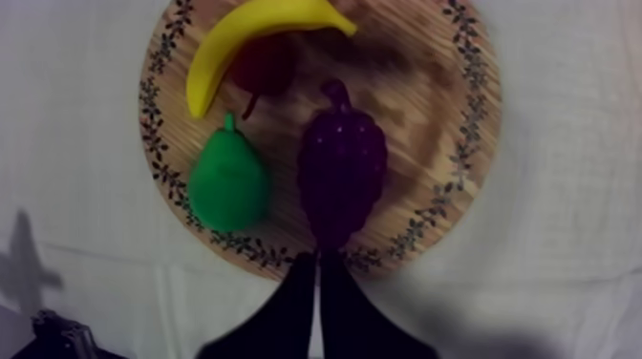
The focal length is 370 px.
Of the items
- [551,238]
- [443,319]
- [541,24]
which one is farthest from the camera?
[443,319]

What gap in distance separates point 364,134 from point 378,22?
0.096 m

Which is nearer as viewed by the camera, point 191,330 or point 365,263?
point 365,263

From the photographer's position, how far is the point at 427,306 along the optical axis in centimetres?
32.3

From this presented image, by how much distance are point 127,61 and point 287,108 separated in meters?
0.168

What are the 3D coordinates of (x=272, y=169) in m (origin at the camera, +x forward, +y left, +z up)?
(0.310, 0.049, 0.010)

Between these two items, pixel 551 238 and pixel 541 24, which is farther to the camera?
pixel 551 238

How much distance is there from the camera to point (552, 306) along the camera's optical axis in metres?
0.310

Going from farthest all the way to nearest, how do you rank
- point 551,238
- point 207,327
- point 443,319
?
point 207,327, point 443,319, point 551,238

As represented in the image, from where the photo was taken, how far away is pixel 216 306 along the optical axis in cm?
34.8

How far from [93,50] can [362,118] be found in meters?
0.284

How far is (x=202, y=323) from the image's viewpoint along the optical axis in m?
0.355

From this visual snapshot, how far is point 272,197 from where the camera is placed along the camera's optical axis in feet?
1.025

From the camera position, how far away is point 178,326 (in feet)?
1.182

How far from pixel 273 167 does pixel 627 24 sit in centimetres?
35.8

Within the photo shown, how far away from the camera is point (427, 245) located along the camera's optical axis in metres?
0.298

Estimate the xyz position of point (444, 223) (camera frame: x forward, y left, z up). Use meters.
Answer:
(0.294, -0.093, -0.035)

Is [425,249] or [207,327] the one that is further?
[207,327]

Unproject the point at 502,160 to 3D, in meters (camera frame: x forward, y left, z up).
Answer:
(0.287, -0.143, 0.017)

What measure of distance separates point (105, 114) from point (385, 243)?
296mm

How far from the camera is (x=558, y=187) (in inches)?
11.25

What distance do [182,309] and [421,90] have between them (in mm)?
317

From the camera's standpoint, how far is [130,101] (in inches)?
12.30
